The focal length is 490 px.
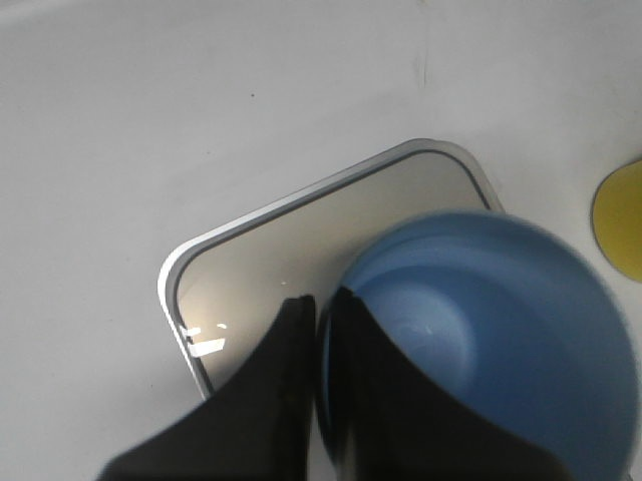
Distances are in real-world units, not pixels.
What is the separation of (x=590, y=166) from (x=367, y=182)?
0.414ft

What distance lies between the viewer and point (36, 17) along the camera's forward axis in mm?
235

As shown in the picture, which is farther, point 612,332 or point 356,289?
point 356,289

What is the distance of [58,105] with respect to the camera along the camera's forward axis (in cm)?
22.9

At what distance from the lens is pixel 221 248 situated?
0.192 meters

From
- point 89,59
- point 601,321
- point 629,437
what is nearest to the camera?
point 629,437

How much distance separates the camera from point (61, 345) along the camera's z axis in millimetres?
212

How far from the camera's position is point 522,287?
6.70 inches

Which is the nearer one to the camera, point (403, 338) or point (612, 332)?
point (612, 332)

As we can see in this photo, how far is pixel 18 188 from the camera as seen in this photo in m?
0.221

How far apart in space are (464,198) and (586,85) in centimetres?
10.9

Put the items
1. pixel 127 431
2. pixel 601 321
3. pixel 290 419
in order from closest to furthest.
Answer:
1. pixel 290 419
2. pixel 601 321
3. pixel 127 431

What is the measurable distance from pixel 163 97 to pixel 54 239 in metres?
0.081

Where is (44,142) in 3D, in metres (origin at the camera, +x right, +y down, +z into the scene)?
(-0.126, -0.034, 0.225)

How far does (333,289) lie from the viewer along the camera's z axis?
0.193m

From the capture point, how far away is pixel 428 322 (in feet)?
0.617

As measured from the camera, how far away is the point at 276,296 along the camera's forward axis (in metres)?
0.192

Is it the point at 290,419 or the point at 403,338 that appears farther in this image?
the point at 403,338

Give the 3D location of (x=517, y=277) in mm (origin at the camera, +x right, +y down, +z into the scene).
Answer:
(67, 20, 171)

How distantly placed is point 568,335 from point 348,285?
0.075 meters

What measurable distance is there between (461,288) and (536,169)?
3.89 inches

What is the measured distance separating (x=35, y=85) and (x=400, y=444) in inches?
9.32

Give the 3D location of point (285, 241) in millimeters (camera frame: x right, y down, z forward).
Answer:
(-14, 9, 195)
